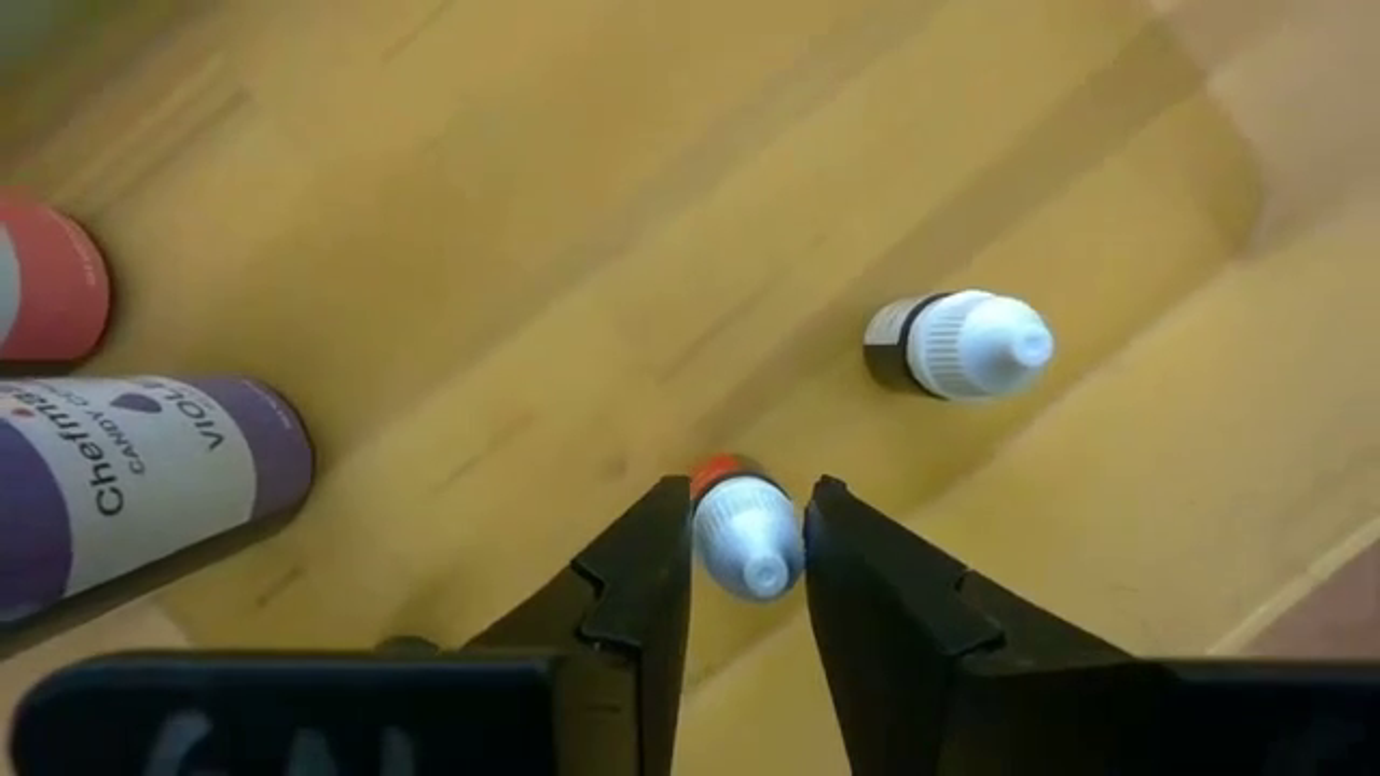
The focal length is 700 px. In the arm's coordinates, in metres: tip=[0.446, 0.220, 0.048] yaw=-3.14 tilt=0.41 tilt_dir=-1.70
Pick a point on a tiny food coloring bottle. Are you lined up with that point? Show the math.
Tiny food coloring bottle: at (742, 531)
Going straight down, the gripper lands at: (760, 515)
Offset right in the image ~ -0.004 m
Offset up in the image ~ -0.001 m
Image right, in the arm's axes = (cos(yaw), sin(yaw)) = (cos(-3.14), sin(-3.14)) = (-1.000, -0.002)
Image up, in the arm's axes = (-sin(yaw), cos(yaw)) = (0.002, -1.000)
Move = offset right * image right + offset up * image up = -0.004 * (-1.000, -0.002) + (-0.001) * (0.002, -1.000) = (0.004, 0.001) m
Target = tip + move = (0.446, 0.220) + (0.004, 0.001) = (0.450, 0.221) m
Distance to move = sqrt(0.004**2 + 0.001**2) = 0.004 m
Lined up (within 0.02 m)? 0.004 < 0.02, so yes
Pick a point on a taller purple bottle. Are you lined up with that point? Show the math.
Taller purple bottle: at (130, 466)
Going straight down, the gripper lands at: (760, 515)
Offset right in the image ~ -0.086 m
Offset up in the image ~ 0.008 m
Image right, in the arm's axes = (cos(yaw), sin(yaw)) = (cos(-3.14), sin(-3.14)) = (-1.000, -0.002)
Image up, in the arm's axes = (-sin(yaw), cos(yaw)) = (0.002, -1.000)
Move = offset right * image right + offset up * image up = -0.086 * (-1.000, -0.002) + 0.008 * (0.002, -1.000) = (0.086, -0.008) m
Target = tip + move = (0.446, 0.220) + (0.086, -0.008) = (0.532, 0.212) m
Distance to move = sqrt(0.086**2 + (-0.008)**2) = 0.086 m
Lined up (within 0.02 m)? 0.086 >= 0.02, so no
